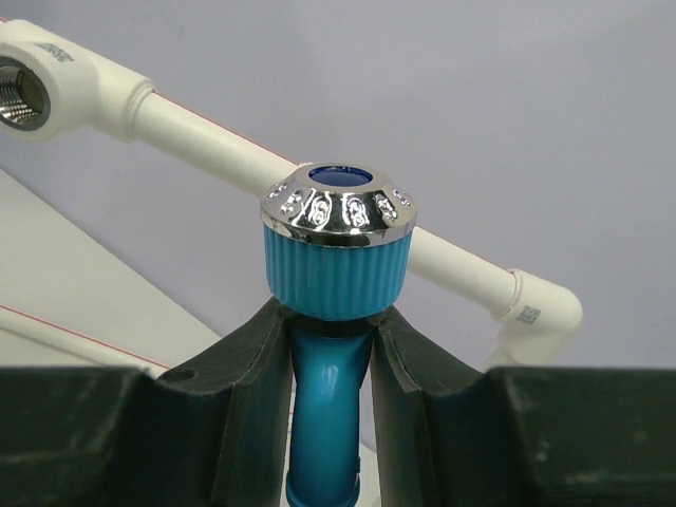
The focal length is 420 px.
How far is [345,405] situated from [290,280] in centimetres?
3.7

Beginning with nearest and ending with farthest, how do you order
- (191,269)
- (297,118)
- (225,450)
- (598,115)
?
(225,450), (598,115), (297,118), (191,269)

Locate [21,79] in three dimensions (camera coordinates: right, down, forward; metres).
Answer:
(-0.125, -0.068, 0.161)

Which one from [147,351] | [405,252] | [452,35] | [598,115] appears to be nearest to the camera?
[405,252]

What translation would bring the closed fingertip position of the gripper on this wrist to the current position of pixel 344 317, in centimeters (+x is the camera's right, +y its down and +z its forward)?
(0.4, -0.2, -4.8)

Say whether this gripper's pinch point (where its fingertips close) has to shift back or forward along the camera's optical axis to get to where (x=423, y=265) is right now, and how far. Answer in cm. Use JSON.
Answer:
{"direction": "forward", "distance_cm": 8.1}

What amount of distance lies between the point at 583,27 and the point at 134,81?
0.410 m

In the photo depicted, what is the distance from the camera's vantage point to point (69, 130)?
0.173 meters

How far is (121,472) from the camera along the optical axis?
0.039 m

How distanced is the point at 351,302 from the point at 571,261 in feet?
1.410

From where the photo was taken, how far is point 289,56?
51.0cm

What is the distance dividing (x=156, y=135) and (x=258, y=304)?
45.9 cm

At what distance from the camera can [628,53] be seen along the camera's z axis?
384mm

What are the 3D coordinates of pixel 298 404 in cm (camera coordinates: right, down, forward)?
(-1.1, 4.1, 11.2)

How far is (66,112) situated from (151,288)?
1.842 feet

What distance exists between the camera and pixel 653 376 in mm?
33

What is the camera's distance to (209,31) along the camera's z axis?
54.3 cm

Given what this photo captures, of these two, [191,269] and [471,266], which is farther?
[191,269]

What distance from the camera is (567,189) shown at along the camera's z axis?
432 mm

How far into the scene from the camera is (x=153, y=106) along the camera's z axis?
0.186 m

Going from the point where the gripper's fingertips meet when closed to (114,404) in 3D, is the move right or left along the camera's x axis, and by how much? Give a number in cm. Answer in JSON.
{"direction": "left", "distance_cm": 1.8}

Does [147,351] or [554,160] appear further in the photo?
[147,351]

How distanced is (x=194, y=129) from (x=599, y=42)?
39.9 cm

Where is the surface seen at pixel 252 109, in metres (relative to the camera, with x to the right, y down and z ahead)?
(-0.115, -0.191, 0.547)

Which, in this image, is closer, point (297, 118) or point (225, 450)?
point (225, 450)

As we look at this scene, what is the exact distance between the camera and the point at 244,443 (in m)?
0.070

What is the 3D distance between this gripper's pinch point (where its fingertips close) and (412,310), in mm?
400
